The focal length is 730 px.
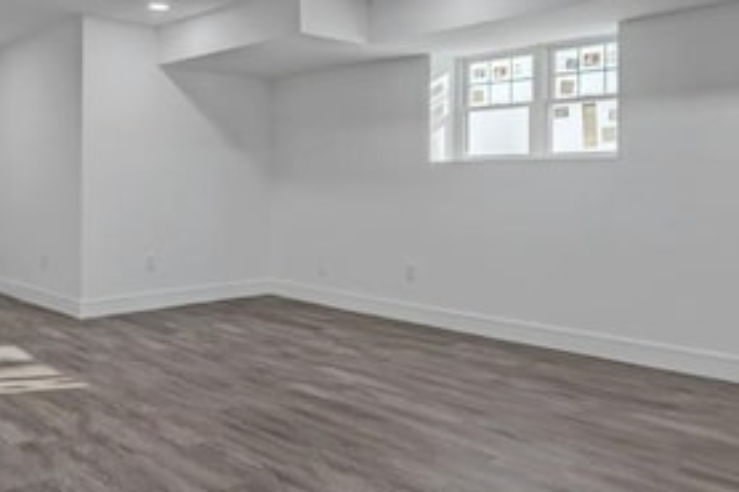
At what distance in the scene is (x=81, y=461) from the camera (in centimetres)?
299

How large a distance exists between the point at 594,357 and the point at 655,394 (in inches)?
33.1

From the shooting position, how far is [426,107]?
6.09 m

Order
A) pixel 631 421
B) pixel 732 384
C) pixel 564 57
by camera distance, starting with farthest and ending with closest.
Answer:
1. pixel 564 57
2. pixel 732 384
3. pixel 631 421

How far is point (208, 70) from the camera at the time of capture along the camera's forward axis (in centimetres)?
666

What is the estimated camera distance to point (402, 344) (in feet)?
17.8

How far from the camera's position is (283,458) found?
3.16 metres

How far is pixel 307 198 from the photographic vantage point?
7089 millimetres

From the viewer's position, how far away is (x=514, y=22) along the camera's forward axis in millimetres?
4838

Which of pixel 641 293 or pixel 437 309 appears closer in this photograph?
pixel 641 293

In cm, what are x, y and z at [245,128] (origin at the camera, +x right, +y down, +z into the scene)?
(-126, -118, 712)

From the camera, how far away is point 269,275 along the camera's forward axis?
24.4 feet

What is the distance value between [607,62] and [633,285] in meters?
1.56

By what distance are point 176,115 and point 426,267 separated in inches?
104

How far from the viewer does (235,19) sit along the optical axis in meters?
5.59

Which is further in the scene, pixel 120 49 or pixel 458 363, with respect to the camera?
pixel 120 49

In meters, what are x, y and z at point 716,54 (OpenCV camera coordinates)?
(2.05, -1.17, 4.63)

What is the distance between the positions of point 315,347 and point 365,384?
0.95 meters

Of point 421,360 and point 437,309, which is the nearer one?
point 421,360

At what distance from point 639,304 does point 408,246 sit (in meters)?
1.92

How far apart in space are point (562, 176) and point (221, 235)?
326cm

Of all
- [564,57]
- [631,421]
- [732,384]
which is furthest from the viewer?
[564,57]

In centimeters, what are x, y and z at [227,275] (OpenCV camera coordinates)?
(-142, 27, 707)
